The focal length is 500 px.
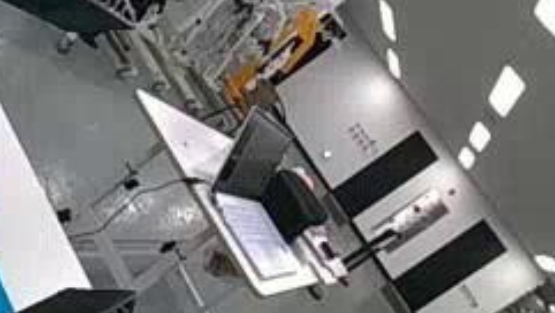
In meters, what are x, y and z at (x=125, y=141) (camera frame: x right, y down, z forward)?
(-0.876, -0.087, 2.976)

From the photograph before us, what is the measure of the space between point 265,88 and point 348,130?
3889mm

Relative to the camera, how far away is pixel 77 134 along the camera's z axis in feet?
8.36

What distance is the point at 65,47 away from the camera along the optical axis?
2.99 meters

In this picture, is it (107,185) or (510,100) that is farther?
(510,100)

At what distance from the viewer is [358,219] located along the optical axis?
8.59 m

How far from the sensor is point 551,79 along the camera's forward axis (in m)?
3.97

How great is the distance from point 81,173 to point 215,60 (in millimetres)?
3573

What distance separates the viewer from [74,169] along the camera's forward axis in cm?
231.0

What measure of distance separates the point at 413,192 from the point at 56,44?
22.054 feet

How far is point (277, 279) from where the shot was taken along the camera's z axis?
1.24 m

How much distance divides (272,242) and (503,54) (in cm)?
399.1

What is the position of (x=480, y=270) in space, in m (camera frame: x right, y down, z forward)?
(3.599, 2.026, 8.614)

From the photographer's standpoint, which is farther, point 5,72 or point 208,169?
point 5,72

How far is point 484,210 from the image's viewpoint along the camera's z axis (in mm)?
8537

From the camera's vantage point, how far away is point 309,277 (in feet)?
5.03

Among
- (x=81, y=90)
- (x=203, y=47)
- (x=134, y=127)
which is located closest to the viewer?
(x=81, y=90)

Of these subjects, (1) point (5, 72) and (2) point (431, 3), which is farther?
(2) point (431, 3)

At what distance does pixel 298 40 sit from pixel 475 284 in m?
5.41

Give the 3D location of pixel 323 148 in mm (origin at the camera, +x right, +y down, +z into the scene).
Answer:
(802, -138, 8552)

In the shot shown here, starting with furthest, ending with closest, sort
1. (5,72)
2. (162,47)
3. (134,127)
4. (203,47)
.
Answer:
(203,47), (162,47), (134,127), (5,72)

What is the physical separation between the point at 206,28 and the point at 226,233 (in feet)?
15.12

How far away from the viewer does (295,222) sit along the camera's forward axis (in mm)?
1490
